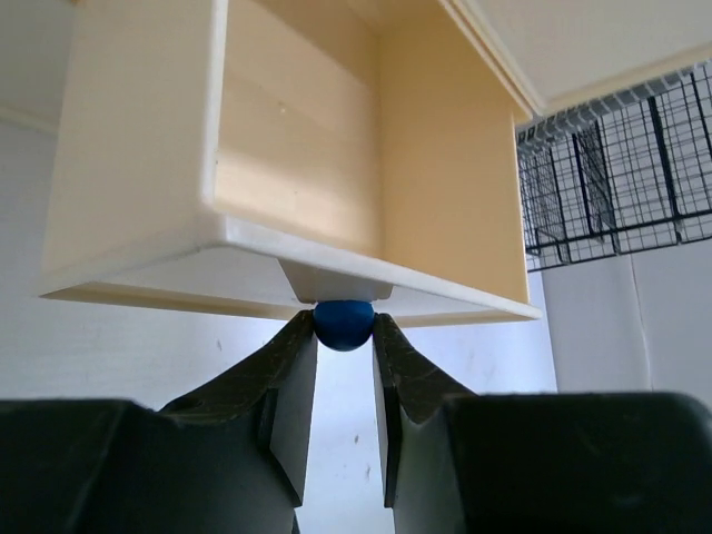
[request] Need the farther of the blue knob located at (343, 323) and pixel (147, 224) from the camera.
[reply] blue knob located at (343, 323)
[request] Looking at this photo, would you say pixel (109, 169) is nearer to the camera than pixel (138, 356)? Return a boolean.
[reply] true
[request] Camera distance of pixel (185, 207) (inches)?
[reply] 2.6
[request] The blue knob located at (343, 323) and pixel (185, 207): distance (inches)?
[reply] 2.9
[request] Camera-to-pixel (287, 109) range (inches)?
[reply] 6.7
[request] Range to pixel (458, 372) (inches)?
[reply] 17.8
